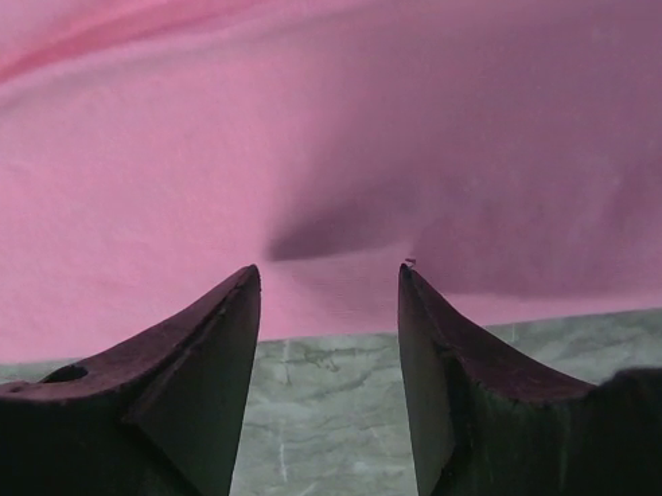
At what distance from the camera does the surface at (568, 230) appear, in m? Its depth is about 0.143 m.
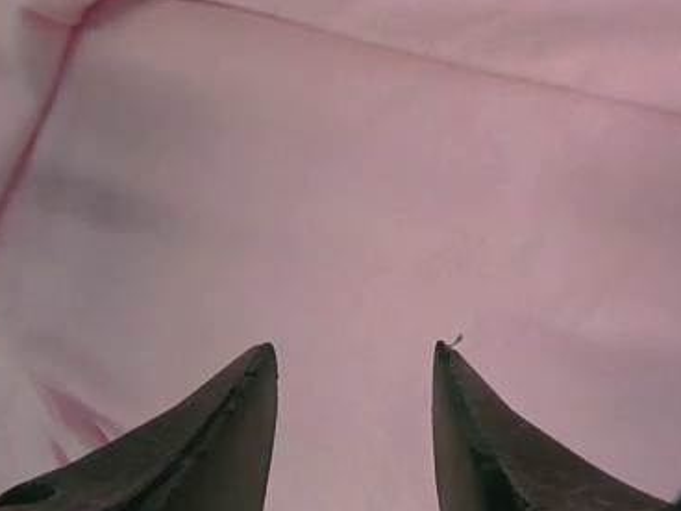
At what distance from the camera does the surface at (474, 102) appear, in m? Its depth is about 0.231 m.
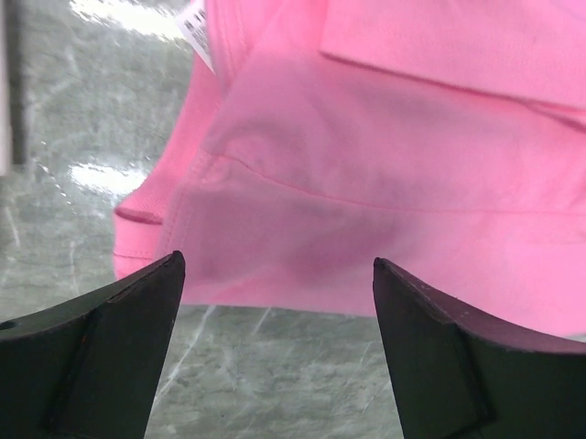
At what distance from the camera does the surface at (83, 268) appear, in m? Its depth is about 0.185 m.
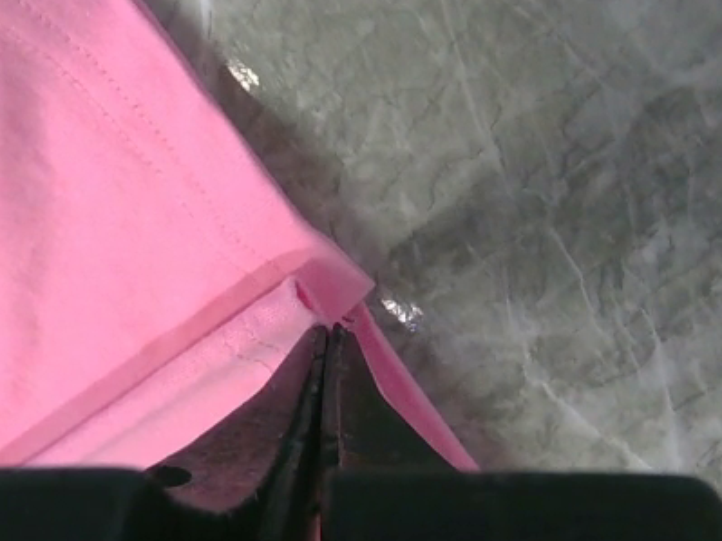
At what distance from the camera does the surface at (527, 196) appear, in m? Its depth is about 0.153 m.
